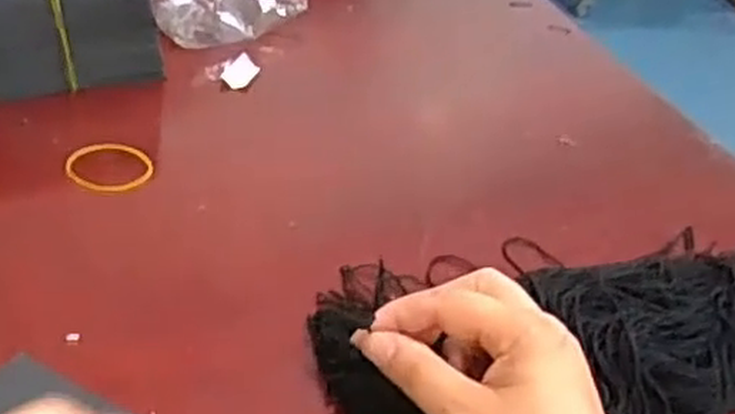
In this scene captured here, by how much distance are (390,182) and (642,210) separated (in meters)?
0.15

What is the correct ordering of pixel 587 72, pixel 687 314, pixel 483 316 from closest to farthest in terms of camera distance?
pixel 483 316
pixel 687 314
pixel 587 72

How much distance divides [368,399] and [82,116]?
0.945 feet

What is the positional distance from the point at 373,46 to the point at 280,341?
1.026 ft

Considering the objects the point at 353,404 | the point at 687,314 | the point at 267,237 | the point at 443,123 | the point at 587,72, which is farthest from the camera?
the point at 587,72

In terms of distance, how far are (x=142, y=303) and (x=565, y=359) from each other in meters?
0.22

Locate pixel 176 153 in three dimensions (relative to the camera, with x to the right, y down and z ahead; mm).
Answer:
(-116, -33, 555)

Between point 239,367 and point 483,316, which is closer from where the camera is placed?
point 483,316

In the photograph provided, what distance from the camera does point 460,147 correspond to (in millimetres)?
607

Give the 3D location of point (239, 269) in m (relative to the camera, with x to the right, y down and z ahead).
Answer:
(-0.068, 0.033, 0.485)

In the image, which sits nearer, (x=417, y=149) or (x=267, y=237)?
(x=267, y=237)

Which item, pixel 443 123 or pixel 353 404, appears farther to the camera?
pixel 443 123

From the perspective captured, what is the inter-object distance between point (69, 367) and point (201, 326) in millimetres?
67

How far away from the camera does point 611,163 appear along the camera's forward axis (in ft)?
1.97

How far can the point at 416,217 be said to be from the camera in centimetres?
53.5

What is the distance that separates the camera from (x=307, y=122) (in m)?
0.60

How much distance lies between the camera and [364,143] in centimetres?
59.7

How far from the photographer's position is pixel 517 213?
0.55 metres

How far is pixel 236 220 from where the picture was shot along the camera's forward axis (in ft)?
1.69

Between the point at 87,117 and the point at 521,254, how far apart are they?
0.29 metres

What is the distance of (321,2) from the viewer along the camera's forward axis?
0.76m

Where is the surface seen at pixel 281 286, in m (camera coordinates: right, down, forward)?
(-0.044, 0.041, 0.476)

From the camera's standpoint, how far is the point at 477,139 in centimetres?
61.6
